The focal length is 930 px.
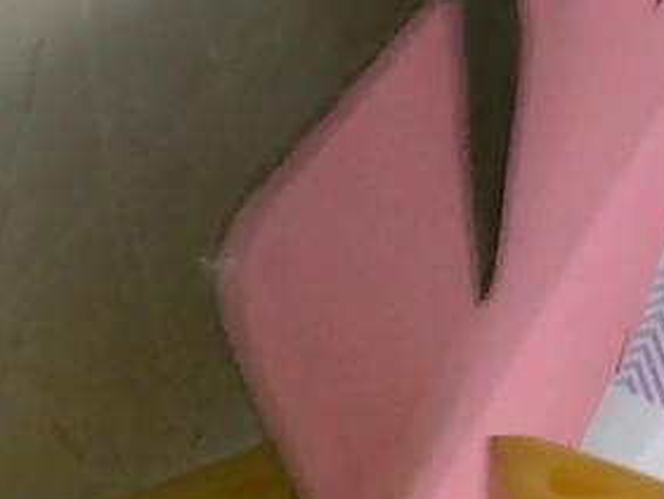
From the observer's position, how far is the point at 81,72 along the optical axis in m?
0.055

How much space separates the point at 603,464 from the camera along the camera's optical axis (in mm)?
84

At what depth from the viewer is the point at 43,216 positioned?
5.8 centimetres

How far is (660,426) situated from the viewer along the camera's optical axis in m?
0.630

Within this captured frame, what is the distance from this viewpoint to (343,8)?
0.250 ft

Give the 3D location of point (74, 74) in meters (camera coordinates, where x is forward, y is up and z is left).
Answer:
(0.054, 0.010, 0.015)

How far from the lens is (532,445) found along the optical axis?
8.8cm

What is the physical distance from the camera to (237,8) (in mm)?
64

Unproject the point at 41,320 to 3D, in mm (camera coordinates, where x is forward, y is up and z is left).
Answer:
(66, -5, 20)

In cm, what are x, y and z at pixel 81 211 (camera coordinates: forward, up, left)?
(6.1, 0.3, 1.6)

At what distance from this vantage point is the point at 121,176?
0.063m

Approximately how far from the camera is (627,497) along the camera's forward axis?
3.02 inches
